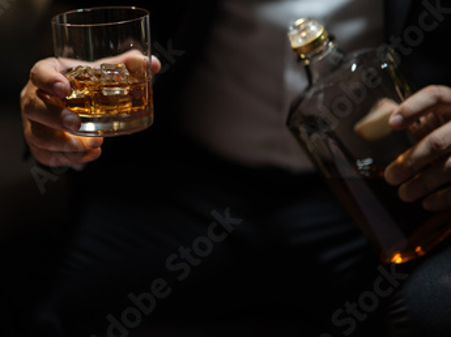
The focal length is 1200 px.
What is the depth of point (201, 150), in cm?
129.3
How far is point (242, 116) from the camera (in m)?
1.26
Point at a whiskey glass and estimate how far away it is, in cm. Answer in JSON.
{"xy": [106, 68], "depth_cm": 96.0}
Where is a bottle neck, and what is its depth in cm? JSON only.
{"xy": [322, 62], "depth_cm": 106.4}
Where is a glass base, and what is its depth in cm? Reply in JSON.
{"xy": [114, 126], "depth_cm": 96.3}
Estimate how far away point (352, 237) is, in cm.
118.6
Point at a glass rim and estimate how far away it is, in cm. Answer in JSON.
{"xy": [101, 9], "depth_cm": 100.7}
